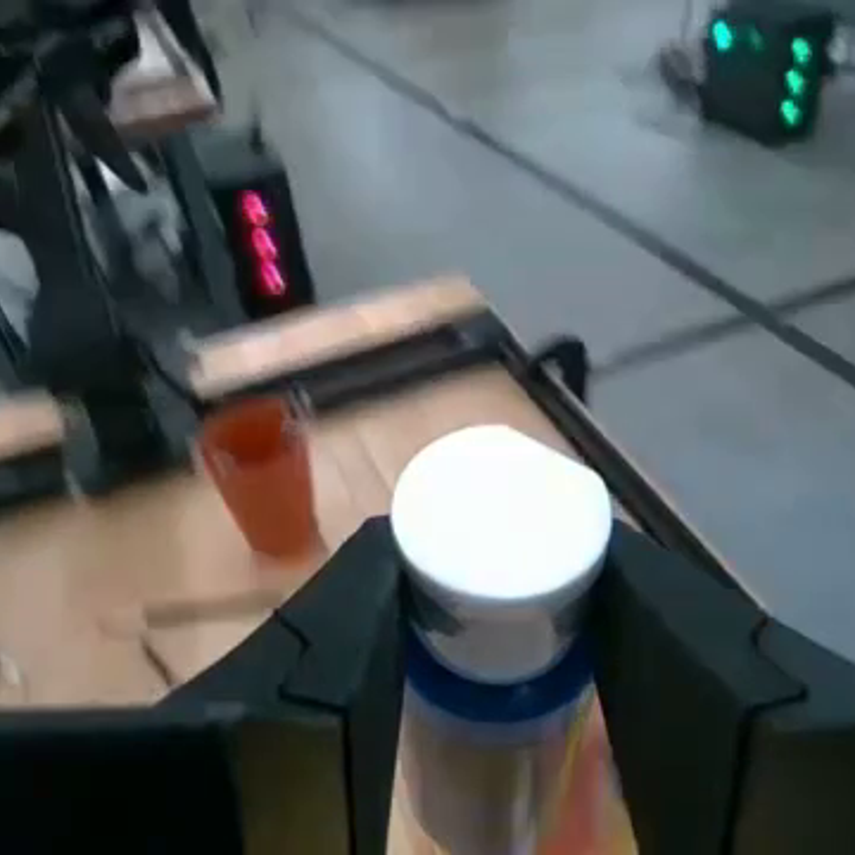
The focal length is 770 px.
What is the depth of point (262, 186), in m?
2.301
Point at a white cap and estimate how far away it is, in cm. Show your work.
Position in the image: (497, 507)
Opposite edges: (445, 663), (531, 439)
Size in the image = sqrt((531 - 445)^2 + (663 - 439)^2) = 240 px
Physical size ≈ 3.1 cm
Depth = focal length * physical size / size in the image = 770 * 3.1 / 240 = 9.9 cm
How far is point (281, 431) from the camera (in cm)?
57.9
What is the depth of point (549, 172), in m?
3.310
